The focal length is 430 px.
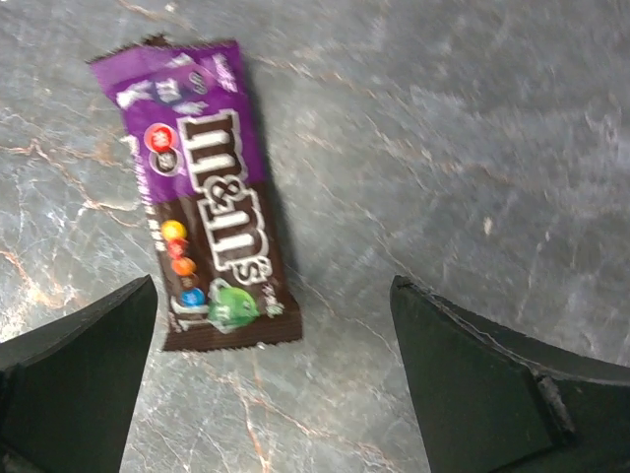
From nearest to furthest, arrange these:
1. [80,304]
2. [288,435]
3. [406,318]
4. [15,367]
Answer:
1. [15,367]
2. [406,318]
3. [288,435]
4. [80,304]

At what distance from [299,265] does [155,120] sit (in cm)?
8.5

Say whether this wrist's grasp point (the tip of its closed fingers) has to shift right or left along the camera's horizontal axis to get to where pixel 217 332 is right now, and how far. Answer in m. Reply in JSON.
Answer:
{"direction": "left", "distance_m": 0.027}

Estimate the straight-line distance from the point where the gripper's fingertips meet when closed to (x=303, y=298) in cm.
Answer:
4.1

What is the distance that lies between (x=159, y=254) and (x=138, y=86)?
0.229 ft

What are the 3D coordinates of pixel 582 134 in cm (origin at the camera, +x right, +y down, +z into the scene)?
(9.4, -3.6, 15.8)

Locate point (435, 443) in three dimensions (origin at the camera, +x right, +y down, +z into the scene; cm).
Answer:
(3.1, 5.3, 11.2)

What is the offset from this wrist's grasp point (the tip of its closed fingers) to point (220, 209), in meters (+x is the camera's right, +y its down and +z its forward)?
(-0.023, -0.028, 0.023)

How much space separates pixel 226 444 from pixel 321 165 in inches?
5.55

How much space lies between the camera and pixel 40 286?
0.223 meters

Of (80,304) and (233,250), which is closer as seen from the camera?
(233,250)

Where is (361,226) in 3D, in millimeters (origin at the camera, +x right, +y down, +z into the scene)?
(19, -4, 179)

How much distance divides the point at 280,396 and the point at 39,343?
0.426 ft

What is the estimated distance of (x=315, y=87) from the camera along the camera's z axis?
0.179m

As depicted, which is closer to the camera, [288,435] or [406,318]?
[406,318]

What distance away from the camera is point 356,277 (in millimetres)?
181

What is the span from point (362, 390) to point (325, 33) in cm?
15.1

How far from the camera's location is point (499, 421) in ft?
0.265

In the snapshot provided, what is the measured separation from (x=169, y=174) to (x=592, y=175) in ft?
0.512

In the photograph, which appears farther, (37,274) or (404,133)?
(37,274)

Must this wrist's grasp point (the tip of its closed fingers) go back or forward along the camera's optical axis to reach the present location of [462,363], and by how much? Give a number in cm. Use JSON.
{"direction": "back", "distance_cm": 5.2}

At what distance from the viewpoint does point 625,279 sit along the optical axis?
0.159 metres

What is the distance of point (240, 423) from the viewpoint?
20.0cm

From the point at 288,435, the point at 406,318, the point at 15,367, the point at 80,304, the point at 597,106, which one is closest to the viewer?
the point at 15,367

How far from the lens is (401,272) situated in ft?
0.581

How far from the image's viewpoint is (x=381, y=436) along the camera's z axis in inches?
7.27

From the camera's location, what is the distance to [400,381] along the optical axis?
7.11 inches
